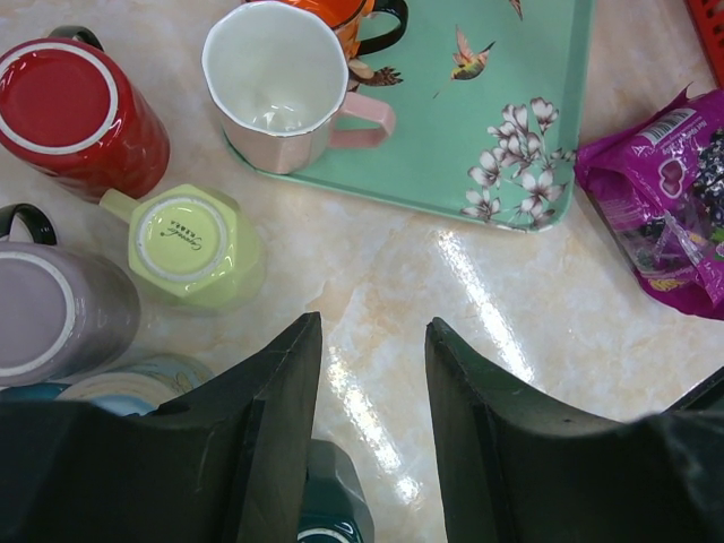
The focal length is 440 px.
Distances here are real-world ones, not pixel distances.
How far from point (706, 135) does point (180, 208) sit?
40.7 centimetres

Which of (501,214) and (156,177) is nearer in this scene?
(156,177)

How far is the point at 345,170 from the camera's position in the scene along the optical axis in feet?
1.22

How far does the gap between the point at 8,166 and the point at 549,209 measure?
44.2cm

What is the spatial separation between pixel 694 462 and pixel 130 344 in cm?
36.5

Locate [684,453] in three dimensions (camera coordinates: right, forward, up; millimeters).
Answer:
(23, 31, -13)

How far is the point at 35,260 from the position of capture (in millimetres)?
249

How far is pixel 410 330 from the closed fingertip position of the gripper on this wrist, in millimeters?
228

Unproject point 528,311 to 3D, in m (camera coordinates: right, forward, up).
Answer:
(0.144, 0.394, -0.035)

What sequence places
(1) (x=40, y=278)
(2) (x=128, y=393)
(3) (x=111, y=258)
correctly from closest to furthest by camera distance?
(2) (x=128, y=393) → (1) (x=40, y=278) → (3) (x=111, y=258)

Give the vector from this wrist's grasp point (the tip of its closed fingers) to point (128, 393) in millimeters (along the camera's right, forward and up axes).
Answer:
(-125, 77, -43)

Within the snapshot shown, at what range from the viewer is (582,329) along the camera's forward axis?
40.1 cm

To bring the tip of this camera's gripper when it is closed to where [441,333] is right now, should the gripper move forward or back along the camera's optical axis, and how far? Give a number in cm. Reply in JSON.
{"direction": "back", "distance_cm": 2.3}

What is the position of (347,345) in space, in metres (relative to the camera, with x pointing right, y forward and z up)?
(-0.016, 0.363, -0.060)

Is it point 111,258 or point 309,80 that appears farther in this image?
point 111,258

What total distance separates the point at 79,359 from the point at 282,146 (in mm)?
179

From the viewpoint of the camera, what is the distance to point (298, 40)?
0.27m

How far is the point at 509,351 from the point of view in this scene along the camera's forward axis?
38.7cm

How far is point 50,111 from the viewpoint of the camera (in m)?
0.26

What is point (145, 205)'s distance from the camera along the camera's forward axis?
24.1 centimetres

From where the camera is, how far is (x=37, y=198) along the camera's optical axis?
0.33 meters

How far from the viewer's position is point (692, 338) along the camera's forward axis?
42.1 centimetres

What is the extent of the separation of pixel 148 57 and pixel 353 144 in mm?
189

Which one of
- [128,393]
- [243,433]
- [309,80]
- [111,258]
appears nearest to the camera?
[243,433]

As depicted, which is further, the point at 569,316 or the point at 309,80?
the point at 569,316

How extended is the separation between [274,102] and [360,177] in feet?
0.29

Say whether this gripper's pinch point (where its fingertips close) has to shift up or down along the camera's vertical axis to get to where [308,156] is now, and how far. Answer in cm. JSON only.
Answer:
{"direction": "up", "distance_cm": 10.1}
